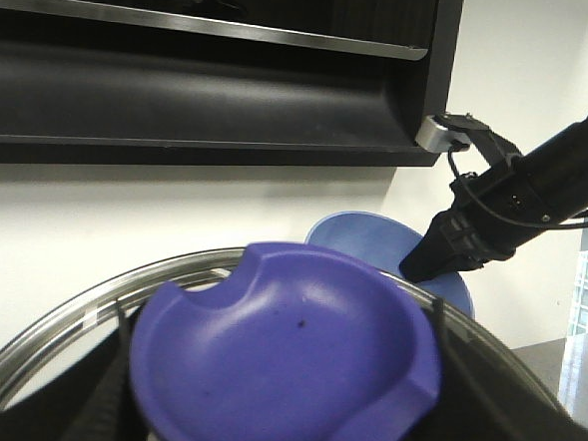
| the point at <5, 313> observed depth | 18 inches |
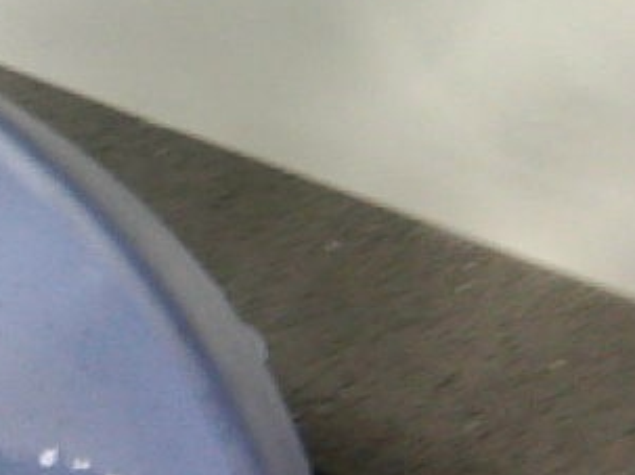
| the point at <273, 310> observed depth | 15 inches |
